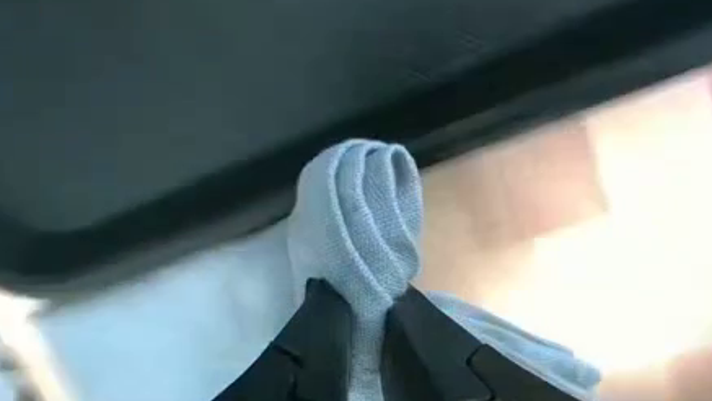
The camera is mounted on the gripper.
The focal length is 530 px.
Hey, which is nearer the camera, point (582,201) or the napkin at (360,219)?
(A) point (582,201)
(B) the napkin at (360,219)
B
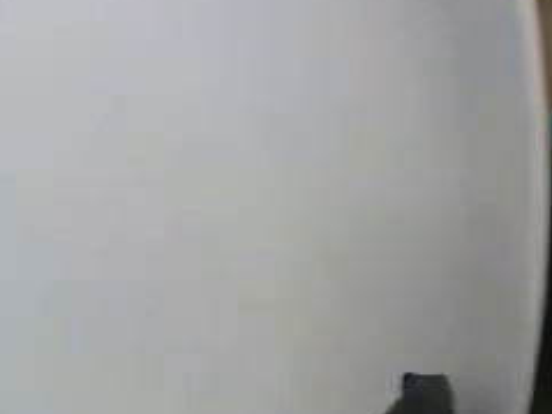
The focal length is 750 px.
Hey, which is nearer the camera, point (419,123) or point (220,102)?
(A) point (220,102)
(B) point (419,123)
B
